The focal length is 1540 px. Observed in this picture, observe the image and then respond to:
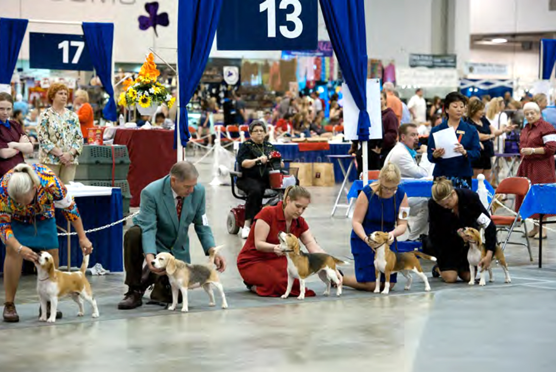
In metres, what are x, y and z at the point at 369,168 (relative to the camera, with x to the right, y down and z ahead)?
(1.03, -0.19, 17.18)

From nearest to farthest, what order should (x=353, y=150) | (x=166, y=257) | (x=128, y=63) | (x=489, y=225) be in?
(x=166, y=257) < (x=489, y=225) < (x=353, y=150) < (x=128, y=63)

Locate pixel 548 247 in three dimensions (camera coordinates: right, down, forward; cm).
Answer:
(249, 56, 1413)

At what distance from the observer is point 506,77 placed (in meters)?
46.0

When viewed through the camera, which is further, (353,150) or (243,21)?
(353,150)

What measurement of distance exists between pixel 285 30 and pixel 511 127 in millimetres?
8395

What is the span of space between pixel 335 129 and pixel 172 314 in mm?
21691

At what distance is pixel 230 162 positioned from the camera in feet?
90.3

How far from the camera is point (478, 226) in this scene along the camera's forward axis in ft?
35.2

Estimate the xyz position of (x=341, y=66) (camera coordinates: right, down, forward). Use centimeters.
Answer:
(53, -99, 1282)

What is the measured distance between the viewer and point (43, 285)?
27.8ft

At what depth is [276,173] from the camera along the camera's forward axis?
1478 cm

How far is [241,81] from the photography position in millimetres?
38227

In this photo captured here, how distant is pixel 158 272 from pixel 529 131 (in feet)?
23.1

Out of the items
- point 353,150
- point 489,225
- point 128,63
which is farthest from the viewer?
point 128,63

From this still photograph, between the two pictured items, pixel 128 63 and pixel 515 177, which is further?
pixel 128 63

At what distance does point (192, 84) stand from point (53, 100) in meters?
1.46

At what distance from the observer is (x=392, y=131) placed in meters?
16.7

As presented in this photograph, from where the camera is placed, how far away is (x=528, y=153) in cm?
1482

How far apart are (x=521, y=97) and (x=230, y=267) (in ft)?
86.7

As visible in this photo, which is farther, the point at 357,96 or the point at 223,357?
the point at 357,96

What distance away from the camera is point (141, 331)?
839 centimetres

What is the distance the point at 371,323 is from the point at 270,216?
58.2 inches
